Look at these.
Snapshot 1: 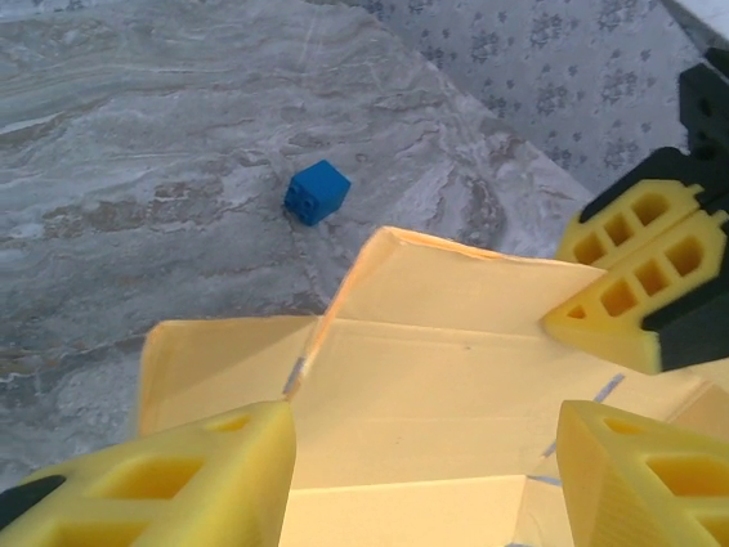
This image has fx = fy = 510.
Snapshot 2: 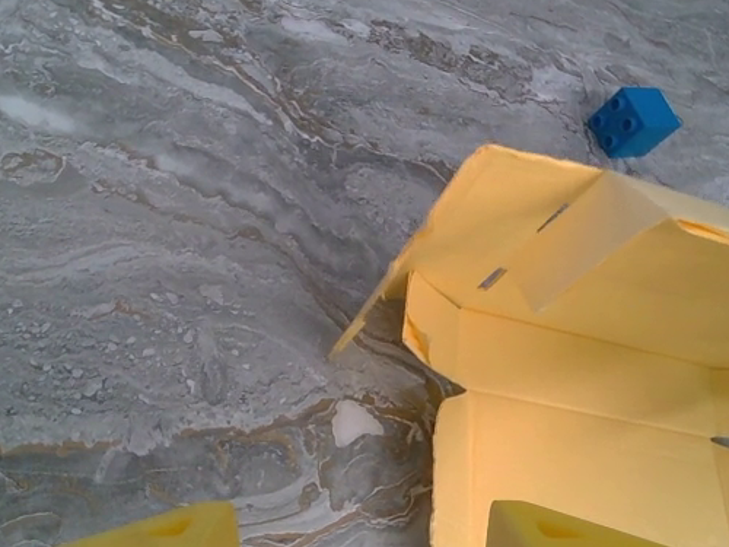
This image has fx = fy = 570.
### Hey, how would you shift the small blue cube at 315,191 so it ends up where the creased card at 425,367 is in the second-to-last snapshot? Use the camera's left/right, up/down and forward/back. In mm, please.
Right 82 millimeters / down 80 millimeters / back 224 millimeters

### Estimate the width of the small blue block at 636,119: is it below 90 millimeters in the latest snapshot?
Yes

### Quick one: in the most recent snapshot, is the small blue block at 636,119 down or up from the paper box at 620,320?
Up

